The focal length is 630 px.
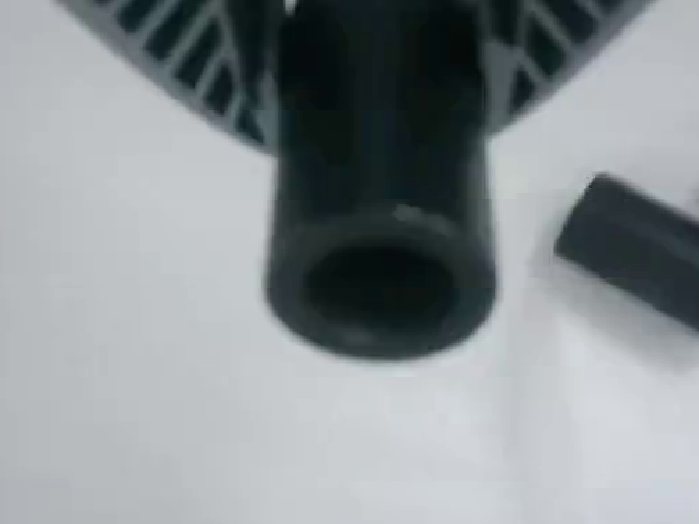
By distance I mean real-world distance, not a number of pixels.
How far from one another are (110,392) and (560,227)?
0.20 metres

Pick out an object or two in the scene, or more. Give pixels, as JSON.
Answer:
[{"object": "black sleeve", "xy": [380, 242]}]

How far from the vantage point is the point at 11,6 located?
0.24 metres

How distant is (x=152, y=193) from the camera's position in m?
0.25

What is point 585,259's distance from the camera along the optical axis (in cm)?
25.0

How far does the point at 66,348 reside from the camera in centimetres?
24.8

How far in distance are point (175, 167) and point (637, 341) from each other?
20.2cm

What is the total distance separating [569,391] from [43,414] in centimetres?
21.3

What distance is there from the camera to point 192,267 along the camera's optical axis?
252 mm

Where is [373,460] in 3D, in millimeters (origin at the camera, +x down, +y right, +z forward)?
(81, 9, 262)

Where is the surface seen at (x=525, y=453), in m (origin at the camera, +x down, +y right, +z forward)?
(0.078, 0.072, 0.268)

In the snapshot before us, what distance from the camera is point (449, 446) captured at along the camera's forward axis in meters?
0.27

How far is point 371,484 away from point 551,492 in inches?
2.89

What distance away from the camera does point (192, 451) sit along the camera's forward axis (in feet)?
0.84

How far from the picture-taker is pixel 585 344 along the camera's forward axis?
0.27 metres
